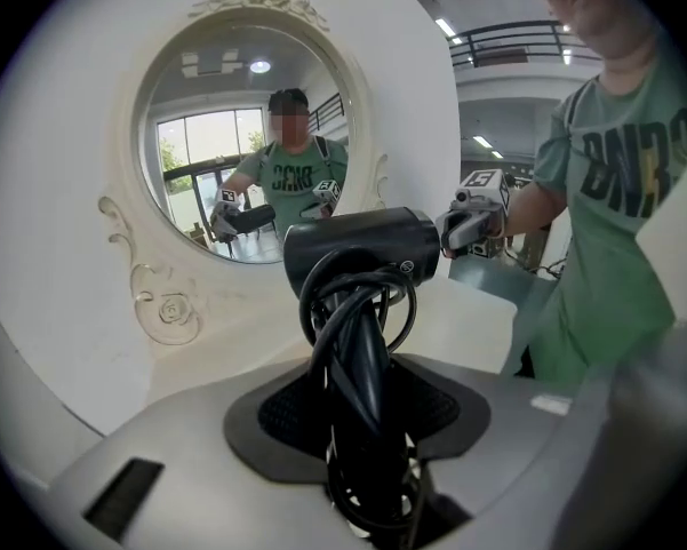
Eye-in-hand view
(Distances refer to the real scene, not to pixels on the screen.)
Operator: distance point (461, 189) and point (493, 351)
Robot: 36.4 cm
Operator: Given point (460, 323) and point (461, 189), return the one farther from the camera.
Robot: point (460, 323)
Operator: i need the depth for point (410, 162)
Robot: 50.0 cm
